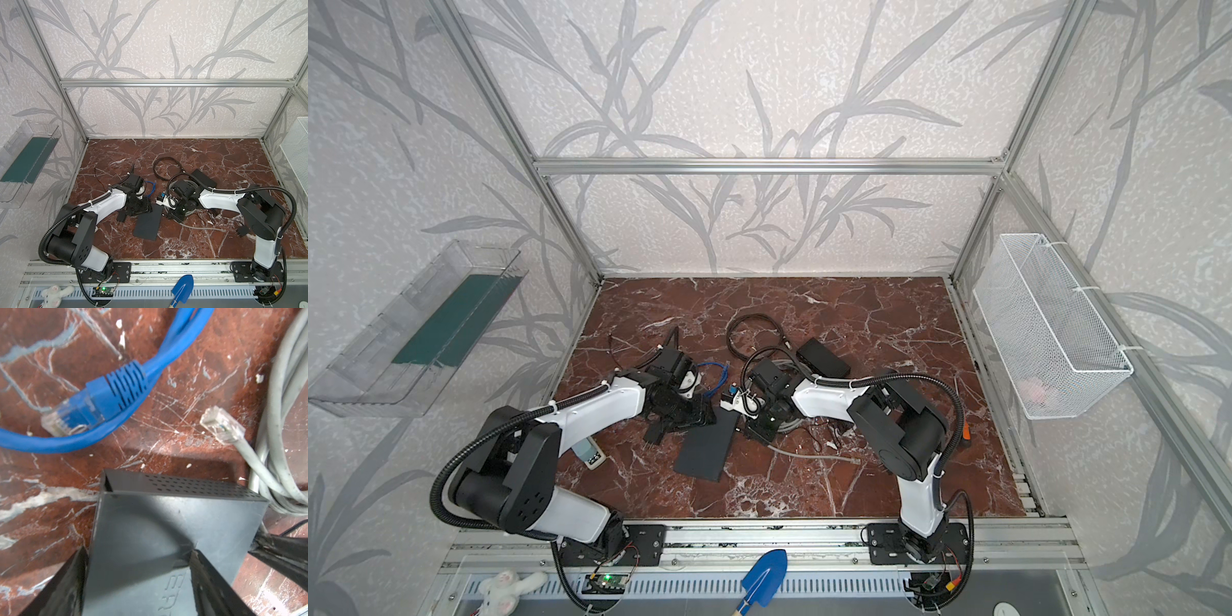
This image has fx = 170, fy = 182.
From the camera, how far is the point at (15,502)?
A. 21 mm
B. 12 mm
C. 40 mm
D. 74 mm
=> D
Looking at this photo, what's the depth of the point at (177,455)?
A. 48 mm
B. 11 mm
C. 23 mm
D. 104 mm
=> D
depth of the point at (83,379)
A. 43 mm
B. 118 mm
C. 195 mm
D. 71 mm
=> D
The point at (207,567) closer than 150 mm to the lens?
A. No
B. Yes
=> B
The point at (177,455) and the point at (207,567): distance?
A. 54 mm
B. 88 mm
C. 141 mm
=> A
What is the depth value of the point at (63,364)?
A. 36 mm
B. 67 mm
=> B
